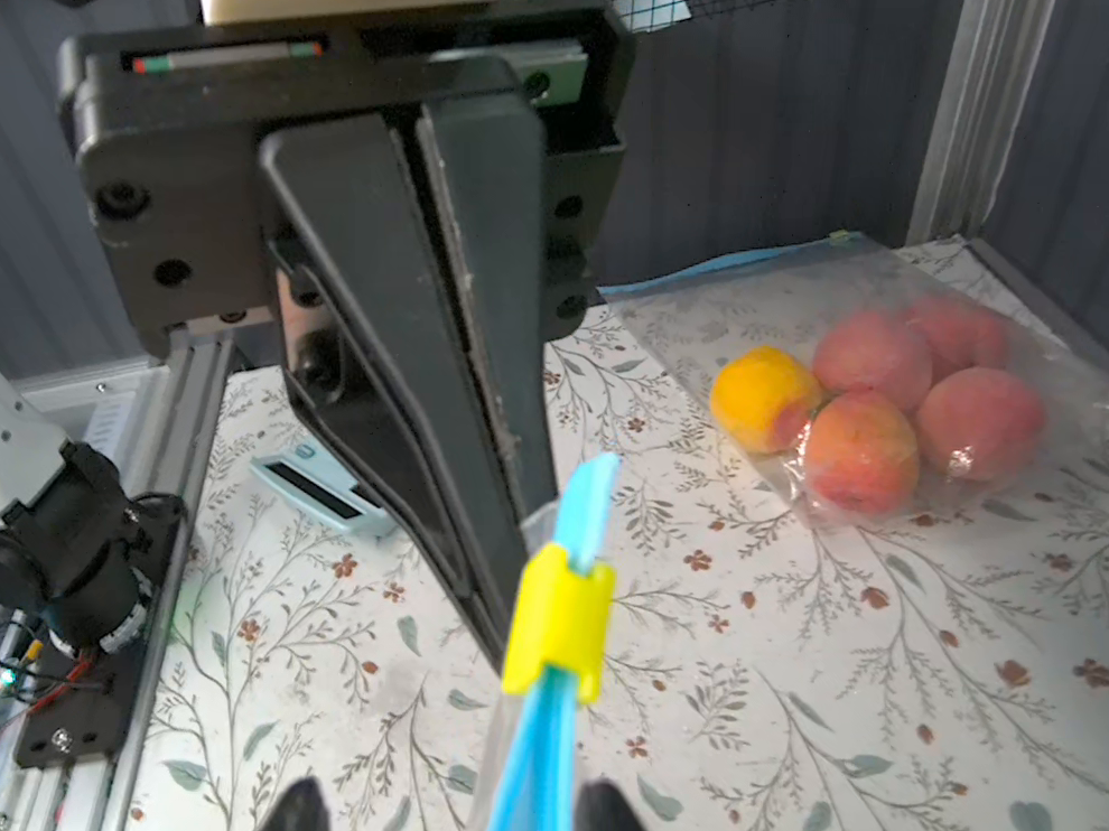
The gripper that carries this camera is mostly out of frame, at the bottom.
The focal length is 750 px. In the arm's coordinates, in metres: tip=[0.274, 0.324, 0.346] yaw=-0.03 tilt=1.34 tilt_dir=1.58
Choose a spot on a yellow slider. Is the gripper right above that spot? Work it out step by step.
Yellow slider: pixel (558, 616)
Where the gripper would land: below the picture
Gap right in the picture ≈ 0.015 m
Gap up in the picture ≈ 0.011 m
Picture right, in the arm's axes = (cos(yaw), sin(yaw)) = (cos(-0.03), sin(-0.03)) = (1.000, -0.030)
Picture up, in the arm's axes = (-sin(yaw), cos(yaw)) = (0.030, 1.000)
Move = gap right × picture right + gap up × picture up = 0.015 × (1.000, -0.030) + 0.011 × (0.030, 1.000) = (0.015, 0.011) m
Goal = tip + move = (0.274, 0.324) + (0.015, 0.011) = (0.289, 0.335) m
Length of the move = √(0.015² + 0.011²) = 0.019 m
Lined up (within 0.02 m)? 0.019 < 0.02, so yes
